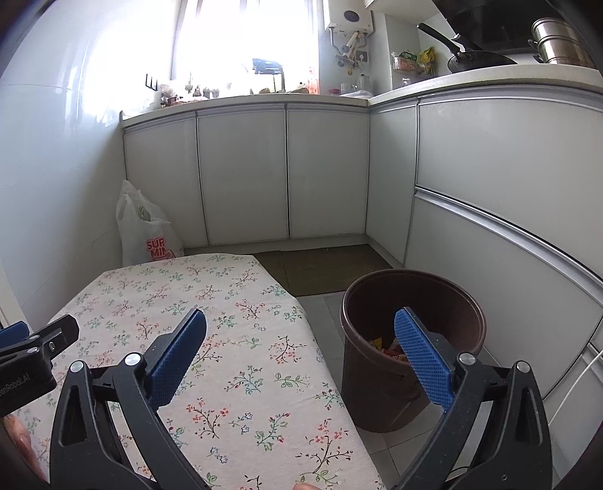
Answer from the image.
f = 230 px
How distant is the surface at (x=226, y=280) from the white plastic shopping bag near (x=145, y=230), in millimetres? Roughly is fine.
about 593 mm
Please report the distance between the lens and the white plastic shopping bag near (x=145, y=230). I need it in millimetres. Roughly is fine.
about 807 mm
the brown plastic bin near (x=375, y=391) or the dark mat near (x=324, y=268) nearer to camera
the brown plastic bin
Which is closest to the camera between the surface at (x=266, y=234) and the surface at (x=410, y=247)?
the surface at (x=410, y=247)
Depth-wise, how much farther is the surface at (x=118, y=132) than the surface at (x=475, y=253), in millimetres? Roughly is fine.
about 267 mm
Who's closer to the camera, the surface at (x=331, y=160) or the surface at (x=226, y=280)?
the surface at (x=226, y=280)
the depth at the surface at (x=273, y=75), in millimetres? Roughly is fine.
about 1133 mm
